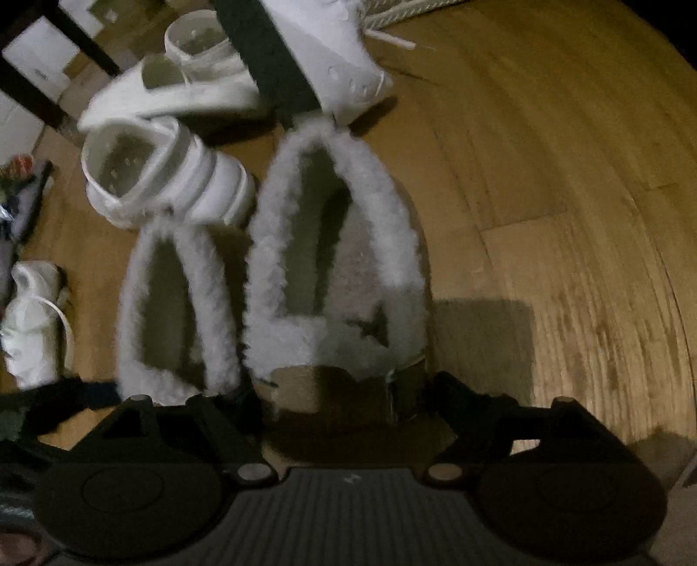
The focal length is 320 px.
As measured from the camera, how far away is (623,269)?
0.554ft

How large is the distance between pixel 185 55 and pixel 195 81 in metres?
0.052

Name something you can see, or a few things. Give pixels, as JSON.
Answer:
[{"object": "white laced sneaker", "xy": [35, 322]}]

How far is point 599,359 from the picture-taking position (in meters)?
0.164

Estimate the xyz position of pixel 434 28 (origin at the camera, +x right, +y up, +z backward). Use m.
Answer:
(0.095, 0.307, -0.260)

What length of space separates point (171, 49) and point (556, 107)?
40.6cm

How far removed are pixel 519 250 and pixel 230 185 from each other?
0.216 metres

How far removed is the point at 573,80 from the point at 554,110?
6.5 cm

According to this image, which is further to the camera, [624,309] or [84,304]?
[84,304]

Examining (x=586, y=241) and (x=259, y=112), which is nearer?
(x=586, y=241)

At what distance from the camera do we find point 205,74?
24.7cm

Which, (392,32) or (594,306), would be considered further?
(392,32)

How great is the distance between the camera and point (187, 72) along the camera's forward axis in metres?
0.246

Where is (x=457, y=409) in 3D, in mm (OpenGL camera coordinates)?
(39, -39, -110)

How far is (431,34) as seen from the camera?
10.14 inches

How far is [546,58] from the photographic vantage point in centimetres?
21.8

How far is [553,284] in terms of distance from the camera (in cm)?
18.3

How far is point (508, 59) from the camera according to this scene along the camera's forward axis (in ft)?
0.743
